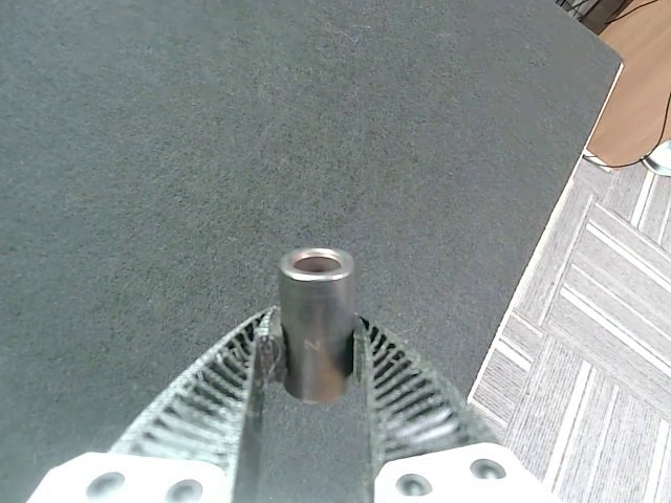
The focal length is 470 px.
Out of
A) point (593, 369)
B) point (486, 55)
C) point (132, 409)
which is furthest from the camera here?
point (593, 369)

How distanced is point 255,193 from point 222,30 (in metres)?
0.101

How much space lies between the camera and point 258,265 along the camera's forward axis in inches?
8.69

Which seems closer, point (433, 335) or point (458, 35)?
point (433, 335)

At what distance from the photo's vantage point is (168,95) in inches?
9.39

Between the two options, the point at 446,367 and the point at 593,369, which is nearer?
the point at 446,367

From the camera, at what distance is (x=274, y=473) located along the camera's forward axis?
0.638ft

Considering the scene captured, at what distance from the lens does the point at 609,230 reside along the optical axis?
1138 millimetres

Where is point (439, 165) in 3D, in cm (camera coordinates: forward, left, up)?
(27.6, -6.4, 4.6)

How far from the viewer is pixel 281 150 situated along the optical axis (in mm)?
248

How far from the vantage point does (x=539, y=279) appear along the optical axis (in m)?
1.009

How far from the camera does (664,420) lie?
98.9cm

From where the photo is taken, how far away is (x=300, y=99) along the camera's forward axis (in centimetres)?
26.4

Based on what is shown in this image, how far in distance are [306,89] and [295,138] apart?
0.035 meters

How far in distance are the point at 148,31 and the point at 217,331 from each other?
162 mm

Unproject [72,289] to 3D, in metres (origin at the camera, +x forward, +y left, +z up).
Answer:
(0.192, 0.103, -0.018)

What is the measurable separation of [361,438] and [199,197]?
5.20 inches
